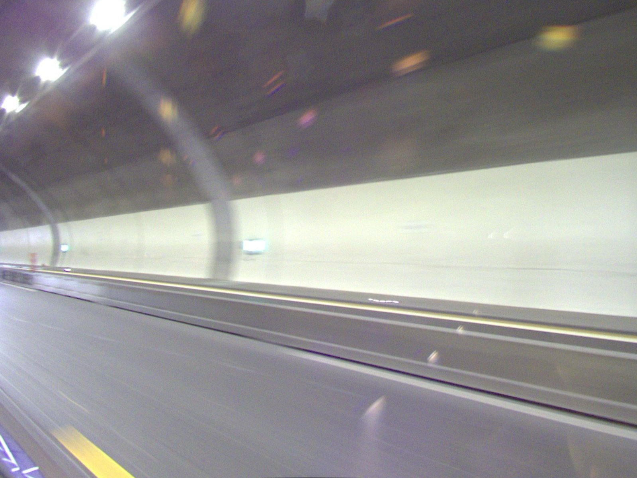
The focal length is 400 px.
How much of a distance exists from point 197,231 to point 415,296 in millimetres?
10356

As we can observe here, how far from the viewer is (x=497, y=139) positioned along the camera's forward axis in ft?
28.1

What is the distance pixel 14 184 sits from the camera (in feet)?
90.9

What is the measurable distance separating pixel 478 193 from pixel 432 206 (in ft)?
3.73

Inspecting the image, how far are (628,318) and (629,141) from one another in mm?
3070

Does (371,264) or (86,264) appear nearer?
(371,264)

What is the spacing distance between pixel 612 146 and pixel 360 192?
5686mm

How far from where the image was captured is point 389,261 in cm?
1069

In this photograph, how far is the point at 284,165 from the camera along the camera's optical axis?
12.4 meters

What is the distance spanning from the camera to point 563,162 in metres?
7.94

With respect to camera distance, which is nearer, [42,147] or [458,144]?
[458,144]

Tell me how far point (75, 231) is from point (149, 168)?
12764 millimetres

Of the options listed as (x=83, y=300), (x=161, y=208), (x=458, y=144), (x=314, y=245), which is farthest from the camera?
(x=161, y=208)

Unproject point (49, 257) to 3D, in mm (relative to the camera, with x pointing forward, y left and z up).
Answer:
(29225, 20008, -1323)

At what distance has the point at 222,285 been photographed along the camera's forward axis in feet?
42.0

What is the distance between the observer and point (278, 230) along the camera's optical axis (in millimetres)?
13534

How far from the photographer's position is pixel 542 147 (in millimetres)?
8094

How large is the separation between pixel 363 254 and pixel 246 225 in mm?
5250

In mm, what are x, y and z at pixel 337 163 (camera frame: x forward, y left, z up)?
(11264, -527, 2083)

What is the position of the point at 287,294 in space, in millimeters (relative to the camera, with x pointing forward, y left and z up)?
(10896, 850, -1484)

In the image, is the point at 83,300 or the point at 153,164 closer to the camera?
the point at 83,300

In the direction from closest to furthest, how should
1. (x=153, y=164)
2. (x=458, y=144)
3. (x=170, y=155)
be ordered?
1. (x=458, y=144)
2. (x=170, y=155)
3. (x=153, y=164)

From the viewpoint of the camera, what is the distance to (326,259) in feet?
39.7
